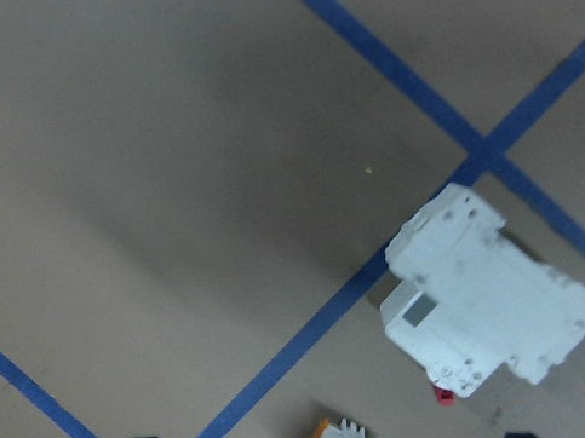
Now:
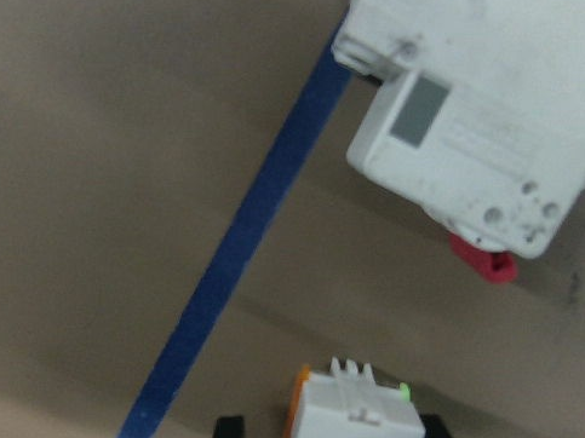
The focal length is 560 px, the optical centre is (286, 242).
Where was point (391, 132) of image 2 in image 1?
[403, 316]
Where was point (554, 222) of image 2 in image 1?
[478, 382]
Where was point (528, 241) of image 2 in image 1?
[462, 388]
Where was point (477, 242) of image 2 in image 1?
[435, 382]
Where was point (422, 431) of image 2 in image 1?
out of view
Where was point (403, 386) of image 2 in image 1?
out of view
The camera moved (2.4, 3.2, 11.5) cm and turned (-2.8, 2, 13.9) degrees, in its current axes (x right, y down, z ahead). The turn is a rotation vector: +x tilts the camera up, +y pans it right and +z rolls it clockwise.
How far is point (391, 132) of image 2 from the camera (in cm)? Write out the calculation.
Same point in image 1: (403, 316)
Lens distortion: small
Without the rotation = (403, 316) rotated by (2.8, -2, -13.9) degrees = (393, 261)
Disparity in y = 261 − 132 = 129 px
Pixels from centre = 261 − 242 = 19 px
Depth = (focal length × move down − pixels from centre × move ahead) / disparity = (560 × 3.2 − 19 × 11.5) / 129 = (1792 − 218.5) / 129 = 1573.5 / 129 = 12.2 cm
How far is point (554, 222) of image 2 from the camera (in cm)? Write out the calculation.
Same point in image 1: (478, 382)
Lens distortion: small
Without the rotation = (478, 382) rotated by (2.8, -2, -13.9) degrees = (479, 305)
Disparity in y = 305 − 222 = 83 px
Pixels from centre = 305 − 242 = 63 px
Depth = (focal length × move down − pixels from centre × move ahead) / disparity = (560 × 3.2 − 63 × 11.5) / 83 = (1792 − 724.5) / 83 = 1067.5 / 83 = 12.9 cm
